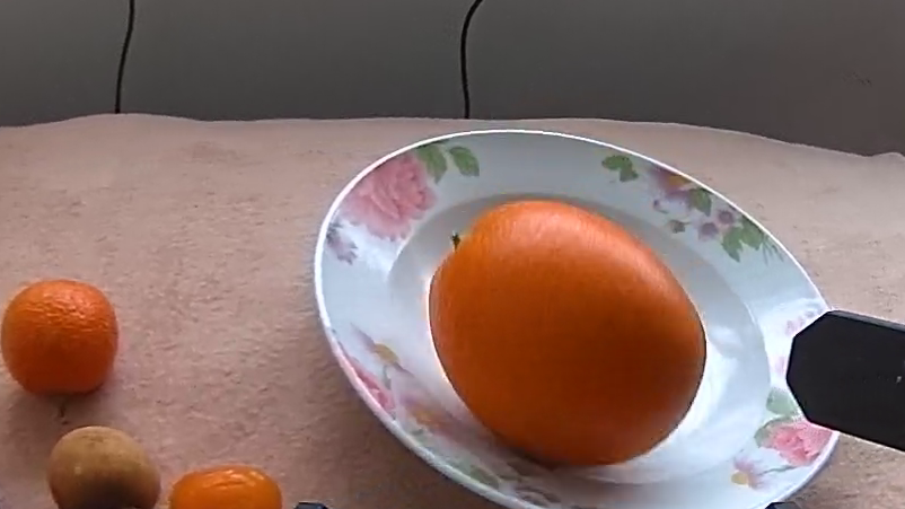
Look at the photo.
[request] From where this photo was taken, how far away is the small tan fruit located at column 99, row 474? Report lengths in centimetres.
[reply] Roughly 13.9 centimetres
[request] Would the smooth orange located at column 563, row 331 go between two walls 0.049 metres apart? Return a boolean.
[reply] False
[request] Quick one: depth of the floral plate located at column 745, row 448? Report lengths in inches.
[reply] Roughly 8.0 inches
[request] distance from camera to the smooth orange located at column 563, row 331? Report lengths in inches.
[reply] Roughly 6.4 inches
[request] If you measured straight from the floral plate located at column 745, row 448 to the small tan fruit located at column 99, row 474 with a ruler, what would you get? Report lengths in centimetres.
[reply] Roughly 18.0 centimetres
